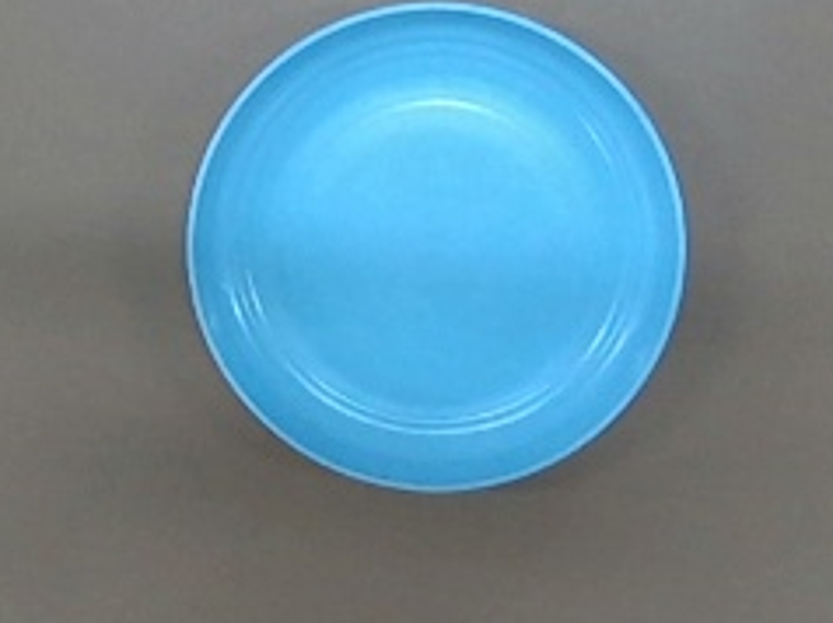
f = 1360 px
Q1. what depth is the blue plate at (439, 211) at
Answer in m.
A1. Approximately 0.556m

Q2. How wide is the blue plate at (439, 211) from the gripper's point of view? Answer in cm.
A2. Approximately 19.7cm

